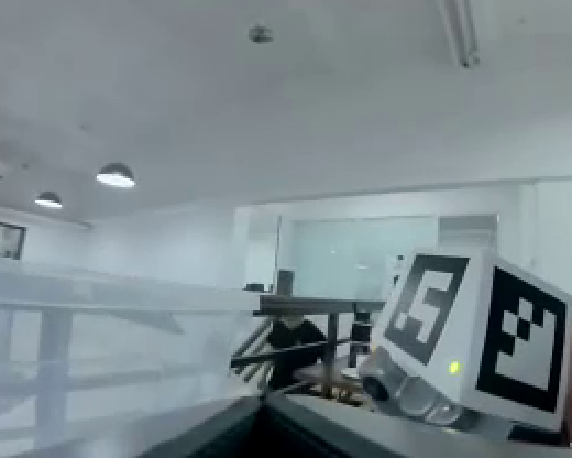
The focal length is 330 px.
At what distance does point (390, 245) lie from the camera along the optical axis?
5.31 metres

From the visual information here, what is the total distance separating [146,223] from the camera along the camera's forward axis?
5987 millimetres

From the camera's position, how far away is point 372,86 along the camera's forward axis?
358.8 cm

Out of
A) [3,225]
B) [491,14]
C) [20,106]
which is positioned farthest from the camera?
[3,225]

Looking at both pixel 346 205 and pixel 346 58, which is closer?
pixel 346 58

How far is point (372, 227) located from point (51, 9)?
536.3 cm

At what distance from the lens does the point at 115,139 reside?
17.855ft

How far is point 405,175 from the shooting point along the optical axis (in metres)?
3.32

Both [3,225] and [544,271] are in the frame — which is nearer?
[544,271]

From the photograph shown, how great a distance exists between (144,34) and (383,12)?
2.52 meters

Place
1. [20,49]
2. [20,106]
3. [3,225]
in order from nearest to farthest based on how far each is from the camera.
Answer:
[20,49] → [20,106] → [3,225]

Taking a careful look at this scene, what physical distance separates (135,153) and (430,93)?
5057 millimetres

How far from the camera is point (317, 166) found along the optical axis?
385.5 centimetres

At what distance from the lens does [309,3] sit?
270.5 centimetres

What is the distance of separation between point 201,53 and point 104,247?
4950 millimetres

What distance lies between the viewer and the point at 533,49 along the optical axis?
268.2 centimetres

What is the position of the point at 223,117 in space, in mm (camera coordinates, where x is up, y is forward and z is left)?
(1648, 4679, 910)

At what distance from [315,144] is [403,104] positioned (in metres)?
1.10

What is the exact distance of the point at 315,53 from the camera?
3.50 meters

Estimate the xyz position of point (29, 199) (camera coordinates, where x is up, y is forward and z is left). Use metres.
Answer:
(0.606, 5.641, 5.236)

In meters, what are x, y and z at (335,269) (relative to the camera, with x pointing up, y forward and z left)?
(-0.708, 5.734, -0.863)

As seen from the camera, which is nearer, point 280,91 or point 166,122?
point 280,91

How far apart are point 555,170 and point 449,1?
1729mm
